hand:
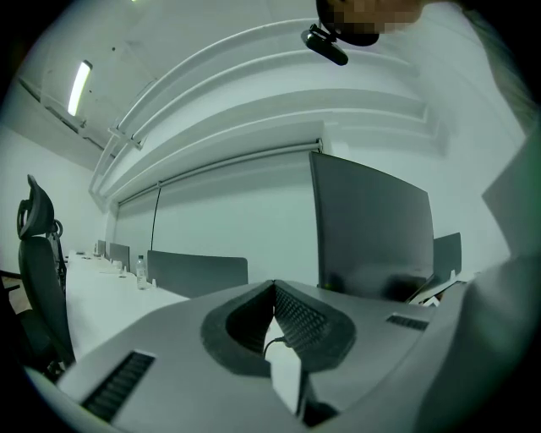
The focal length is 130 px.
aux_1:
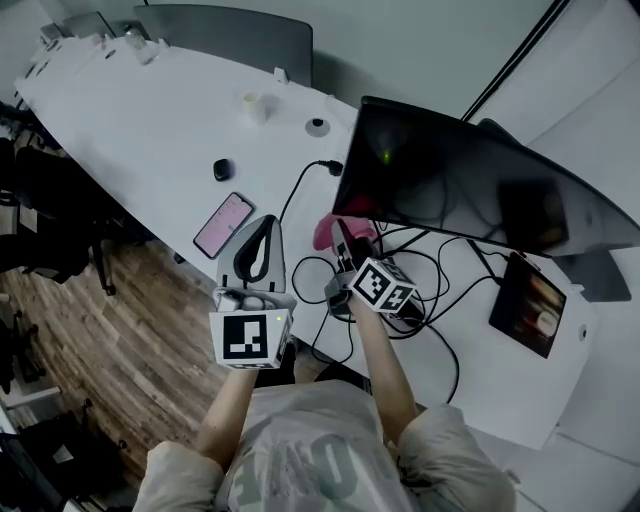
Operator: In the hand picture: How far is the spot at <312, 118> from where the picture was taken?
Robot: 680 mm.
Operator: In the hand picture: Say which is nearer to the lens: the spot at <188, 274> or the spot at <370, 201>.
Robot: The spot at <370, 201>.
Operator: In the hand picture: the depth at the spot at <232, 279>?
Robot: 534 mm.
